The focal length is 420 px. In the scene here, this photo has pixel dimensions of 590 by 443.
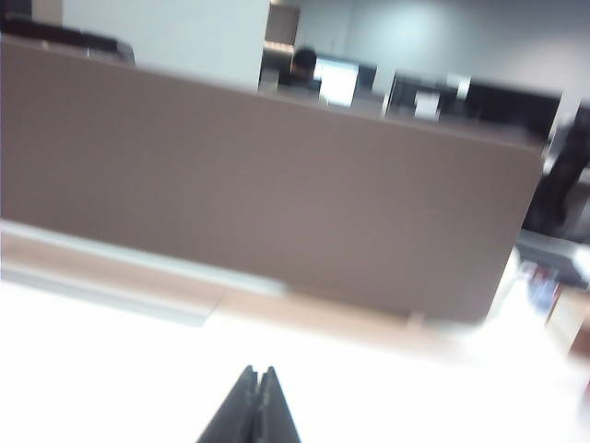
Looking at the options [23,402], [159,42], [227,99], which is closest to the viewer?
[23,402]

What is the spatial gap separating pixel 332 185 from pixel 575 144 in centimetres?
252.2

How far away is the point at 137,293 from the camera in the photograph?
2.210 ft

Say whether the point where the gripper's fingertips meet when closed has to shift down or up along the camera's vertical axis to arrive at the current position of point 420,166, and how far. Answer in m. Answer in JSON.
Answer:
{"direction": "up", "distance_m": 0.115}

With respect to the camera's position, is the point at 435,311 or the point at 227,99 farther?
the point at 435,311

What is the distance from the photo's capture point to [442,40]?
14.382ft

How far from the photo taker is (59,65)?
2.096ft

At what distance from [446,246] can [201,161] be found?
403 millimetres

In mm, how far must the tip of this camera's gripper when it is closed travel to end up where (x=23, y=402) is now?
466

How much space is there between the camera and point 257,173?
650 mm

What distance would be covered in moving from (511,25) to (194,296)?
15.378ft

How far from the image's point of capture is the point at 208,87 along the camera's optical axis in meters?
0.613

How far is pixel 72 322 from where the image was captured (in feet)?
1.887

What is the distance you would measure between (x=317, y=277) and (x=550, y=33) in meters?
4.671

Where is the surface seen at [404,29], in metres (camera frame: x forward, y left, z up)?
(4.428, -1.092, 2.006)

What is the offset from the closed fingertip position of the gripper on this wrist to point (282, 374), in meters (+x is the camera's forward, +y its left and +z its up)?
(0.458, 0.014, -0.166)

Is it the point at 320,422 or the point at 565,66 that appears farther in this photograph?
the point at 565,66

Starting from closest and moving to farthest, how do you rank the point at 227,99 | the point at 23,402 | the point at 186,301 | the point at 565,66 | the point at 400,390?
the point at 23,402 → the point at 400,390 → the point at 227,99 → the point at 186,301 → the point at 565,66

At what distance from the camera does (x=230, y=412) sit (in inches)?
3.20

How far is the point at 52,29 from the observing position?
1.025 meters

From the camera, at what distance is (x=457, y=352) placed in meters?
0.683

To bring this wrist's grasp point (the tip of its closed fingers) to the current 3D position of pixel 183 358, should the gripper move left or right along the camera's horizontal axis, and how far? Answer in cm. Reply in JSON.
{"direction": "left", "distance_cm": 14.3}

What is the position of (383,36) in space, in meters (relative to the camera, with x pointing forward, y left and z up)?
(4.486, -0.891, 1.955)

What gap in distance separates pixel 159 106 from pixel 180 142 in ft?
0.197

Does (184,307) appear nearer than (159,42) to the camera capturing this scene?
Yes

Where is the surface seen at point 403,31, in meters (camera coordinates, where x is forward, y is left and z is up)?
(4.436, -1.085, 1.981)

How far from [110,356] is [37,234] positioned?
40.0 cm
